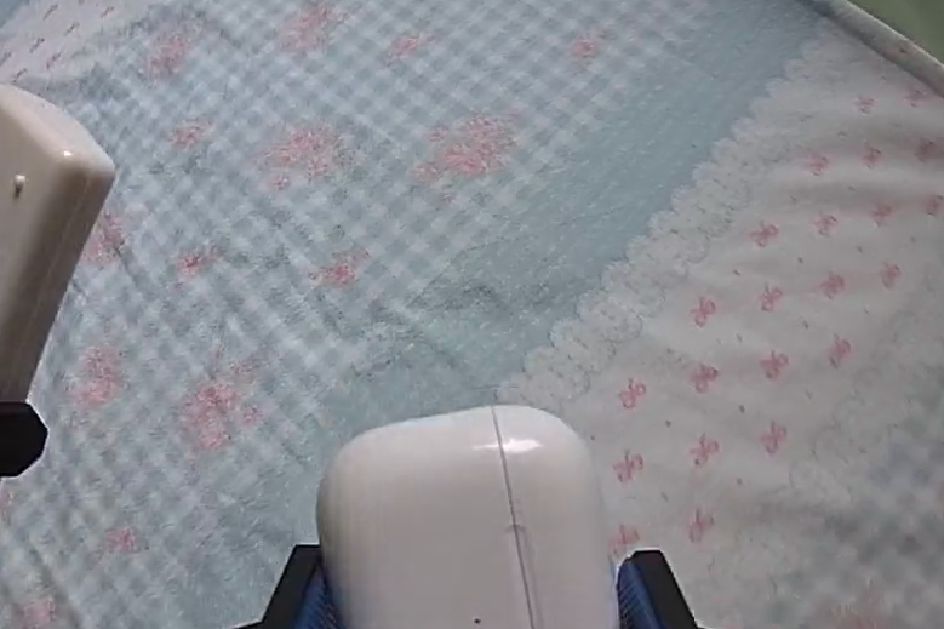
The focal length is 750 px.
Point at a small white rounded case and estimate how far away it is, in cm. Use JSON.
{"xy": [461, 531], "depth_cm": 10.9}
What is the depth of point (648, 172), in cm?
38.8
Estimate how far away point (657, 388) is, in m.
0.36
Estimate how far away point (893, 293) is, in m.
0.36
